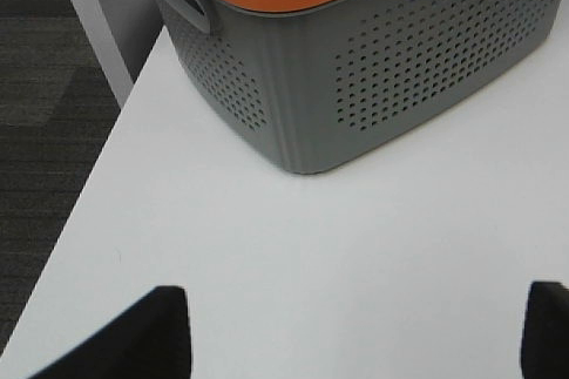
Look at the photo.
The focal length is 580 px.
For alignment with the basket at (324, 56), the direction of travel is left.
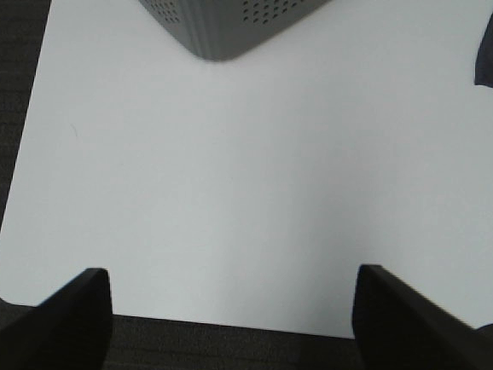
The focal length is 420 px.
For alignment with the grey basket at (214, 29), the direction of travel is left.
